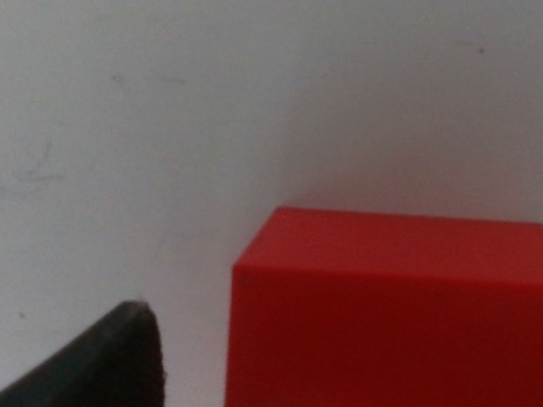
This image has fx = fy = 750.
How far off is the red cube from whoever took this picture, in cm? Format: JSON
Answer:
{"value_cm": 9.5}
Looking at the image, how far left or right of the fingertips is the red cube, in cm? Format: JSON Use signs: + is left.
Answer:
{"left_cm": -0.6}
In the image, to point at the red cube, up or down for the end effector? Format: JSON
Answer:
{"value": "up"}
